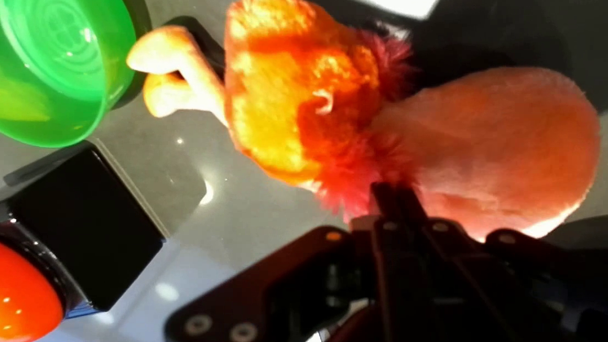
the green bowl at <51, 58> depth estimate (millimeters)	268
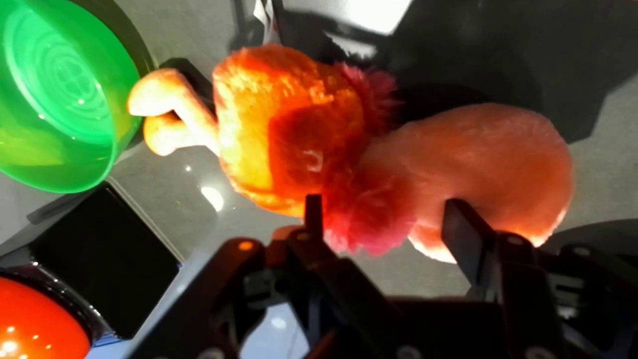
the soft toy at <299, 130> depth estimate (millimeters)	153
